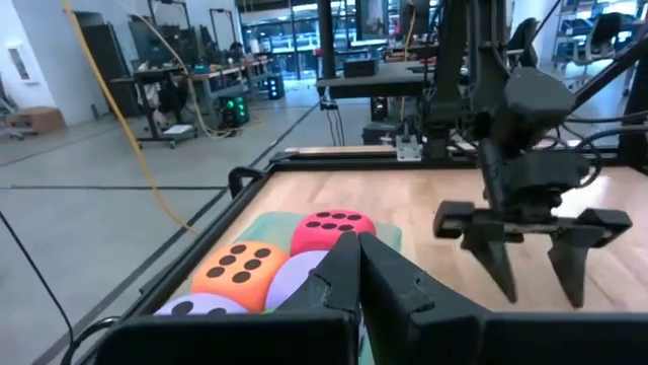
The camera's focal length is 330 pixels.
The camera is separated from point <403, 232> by 48.5 cm.
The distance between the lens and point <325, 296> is 6.4 cm.
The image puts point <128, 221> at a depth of 238.5 cm.
